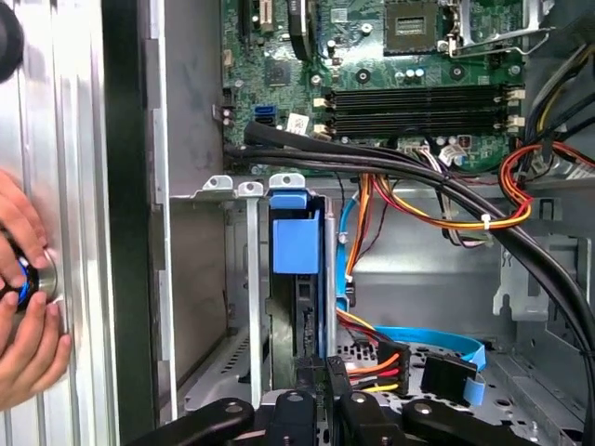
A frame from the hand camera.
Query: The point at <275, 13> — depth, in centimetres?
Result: 30.6 centimetres or so.
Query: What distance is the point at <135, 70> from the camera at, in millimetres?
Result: Roughly 165 millimetres.
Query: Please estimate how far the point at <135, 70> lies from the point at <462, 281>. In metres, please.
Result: Best guess: 0.292 metres.
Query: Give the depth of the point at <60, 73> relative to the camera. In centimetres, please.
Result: Around 35.7 centimetres.
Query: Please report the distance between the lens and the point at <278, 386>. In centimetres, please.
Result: It's roughly 18.7 centimetres from the lens.
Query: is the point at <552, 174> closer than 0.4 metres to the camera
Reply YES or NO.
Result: YES
